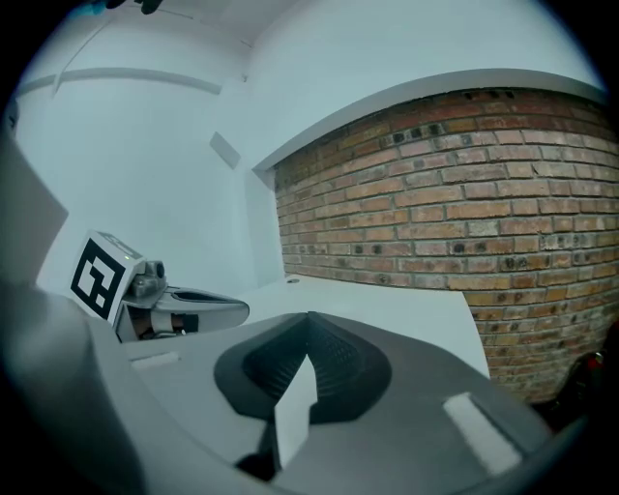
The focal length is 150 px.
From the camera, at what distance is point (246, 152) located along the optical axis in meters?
0.76

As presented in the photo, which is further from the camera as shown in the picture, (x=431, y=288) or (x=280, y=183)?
(x=280, y=183)

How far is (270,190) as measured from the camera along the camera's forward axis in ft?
2.90

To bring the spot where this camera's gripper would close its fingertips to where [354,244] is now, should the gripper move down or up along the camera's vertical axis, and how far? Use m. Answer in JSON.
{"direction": "up", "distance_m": 0.058}

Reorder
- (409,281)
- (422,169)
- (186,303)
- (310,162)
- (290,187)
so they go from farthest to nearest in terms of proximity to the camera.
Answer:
1. (290,187)
2. (310,162)
3. (409,281)
4. (422,169)
5. (186,303)

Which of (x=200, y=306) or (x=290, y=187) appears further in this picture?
(x=290, y=187)

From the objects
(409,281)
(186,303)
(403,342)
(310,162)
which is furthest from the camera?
(310,162)

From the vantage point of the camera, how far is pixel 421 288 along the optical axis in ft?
1.47

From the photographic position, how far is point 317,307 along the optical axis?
18.21 inches

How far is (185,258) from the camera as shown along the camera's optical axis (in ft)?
2.11

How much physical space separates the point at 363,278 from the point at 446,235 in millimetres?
358

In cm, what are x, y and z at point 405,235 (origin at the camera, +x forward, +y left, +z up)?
(47.0, -34.4, 3.6)

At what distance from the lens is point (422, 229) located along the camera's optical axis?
43.0cm

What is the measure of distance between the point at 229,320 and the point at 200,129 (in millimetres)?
1158

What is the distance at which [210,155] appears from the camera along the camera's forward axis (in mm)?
725

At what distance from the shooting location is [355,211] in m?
0.58

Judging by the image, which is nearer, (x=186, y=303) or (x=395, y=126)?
(x=186, y=303)

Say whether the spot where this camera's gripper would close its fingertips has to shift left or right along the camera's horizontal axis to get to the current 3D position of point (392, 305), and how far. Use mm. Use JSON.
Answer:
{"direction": "right", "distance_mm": 261}

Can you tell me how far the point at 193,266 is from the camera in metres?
0.67

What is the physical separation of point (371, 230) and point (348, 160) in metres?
0.32

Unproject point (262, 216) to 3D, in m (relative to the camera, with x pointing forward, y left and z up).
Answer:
(0.849, 0.285, 0.177)

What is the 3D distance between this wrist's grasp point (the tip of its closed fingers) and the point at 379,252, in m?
0.52

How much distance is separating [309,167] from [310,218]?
26.5 cm

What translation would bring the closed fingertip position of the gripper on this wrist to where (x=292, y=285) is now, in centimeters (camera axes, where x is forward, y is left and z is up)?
(58.5, 7.7, -14.3)

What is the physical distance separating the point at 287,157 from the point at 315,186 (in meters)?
0.30

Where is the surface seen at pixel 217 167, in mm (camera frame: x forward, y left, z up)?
(763, 580, 487)

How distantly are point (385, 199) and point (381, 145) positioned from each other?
217 millimetres
